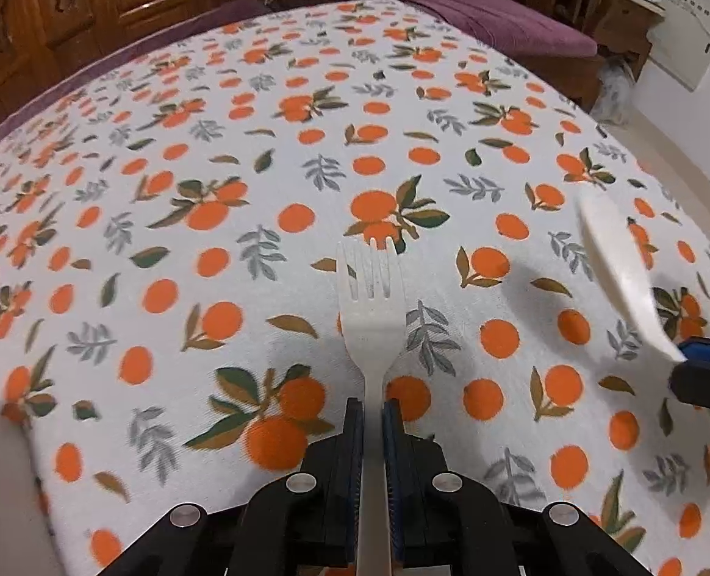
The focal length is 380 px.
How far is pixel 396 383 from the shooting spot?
0.16 meters

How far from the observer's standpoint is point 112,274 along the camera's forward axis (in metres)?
0.19

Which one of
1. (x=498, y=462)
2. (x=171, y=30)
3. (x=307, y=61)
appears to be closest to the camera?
(x=498, y=462)

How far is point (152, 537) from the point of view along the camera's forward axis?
0.06 meters

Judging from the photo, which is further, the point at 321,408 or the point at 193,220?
the point at 193,220

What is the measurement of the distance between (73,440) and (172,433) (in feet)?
0.21

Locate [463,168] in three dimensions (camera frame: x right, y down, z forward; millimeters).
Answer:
(71, -81, 234)

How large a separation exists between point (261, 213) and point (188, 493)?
155 mm

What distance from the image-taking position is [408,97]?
11.18 inches

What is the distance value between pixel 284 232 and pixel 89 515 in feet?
0.60

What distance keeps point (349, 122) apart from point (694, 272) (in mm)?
285

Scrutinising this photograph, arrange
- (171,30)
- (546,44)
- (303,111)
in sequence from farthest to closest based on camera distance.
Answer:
1. (171,30)
2. (546,44)
3. (303,111)

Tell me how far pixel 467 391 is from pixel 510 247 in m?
0.09

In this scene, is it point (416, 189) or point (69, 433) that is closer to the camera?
point (69, 433)

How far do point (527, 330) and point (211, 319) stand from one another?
157 millimetres

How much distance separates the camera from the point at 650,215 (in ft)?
0.73

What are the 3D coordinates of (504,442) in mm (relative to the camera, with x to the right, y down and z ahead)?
(65, 66, 144)

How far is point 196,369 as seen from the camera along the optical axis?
163mm

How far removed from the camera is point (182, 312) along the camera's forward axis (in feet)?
0.59

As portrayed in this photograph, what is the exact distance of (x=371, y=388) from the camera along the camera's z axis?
0.13 meters

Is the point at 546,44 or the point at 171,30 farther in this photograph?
the point at 171,30

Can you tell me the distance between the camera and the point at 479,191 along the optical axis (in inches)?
8.78

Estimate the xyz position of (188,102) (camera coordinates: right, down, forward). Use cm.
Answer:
(-15.4, -17.3, 29.3)
